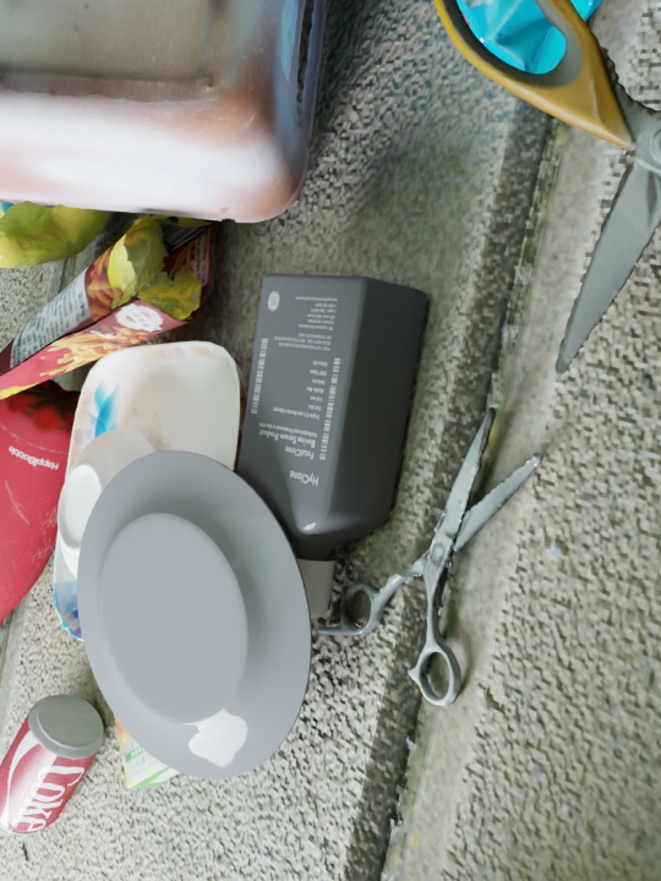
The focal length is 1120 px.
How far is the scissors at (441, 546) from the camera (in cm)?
54.5
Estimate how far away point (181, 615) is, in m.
0.60
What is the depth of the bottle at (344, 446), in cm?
58.3
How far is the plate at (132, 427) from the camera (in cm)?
68.1
